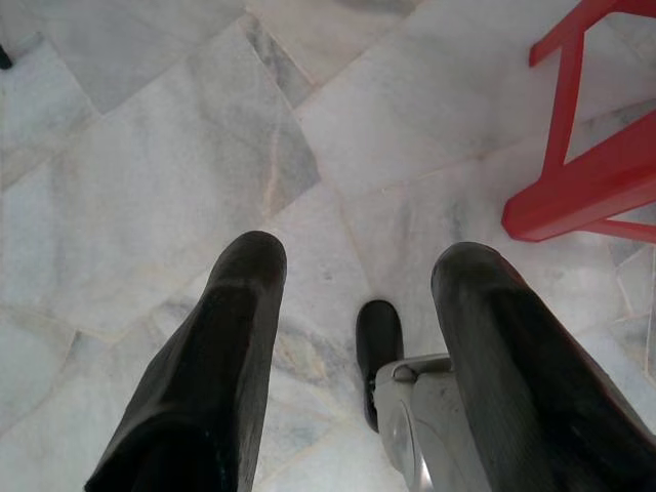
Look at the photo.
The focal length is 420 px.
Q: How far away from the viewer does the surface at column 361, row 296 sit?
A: 0.655 m
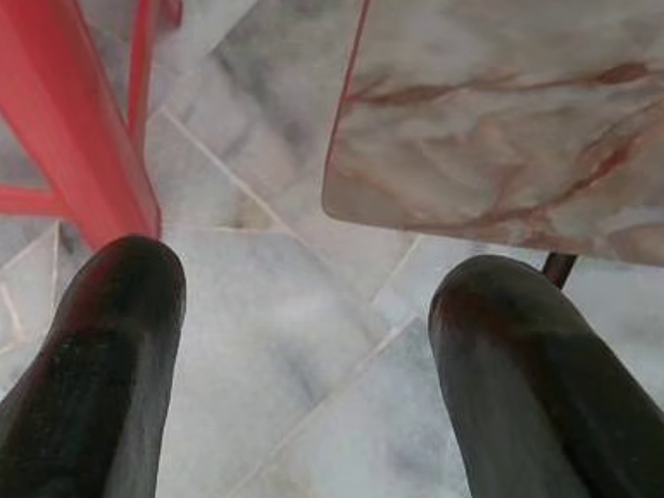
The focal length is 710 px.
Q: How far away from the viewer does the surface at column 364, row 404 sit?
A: 0.686 m
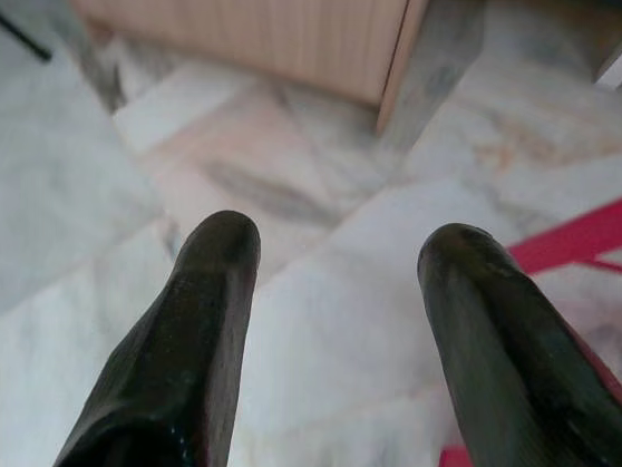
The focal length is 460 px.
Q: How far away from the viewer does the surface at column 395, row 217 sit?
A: 0.753 m
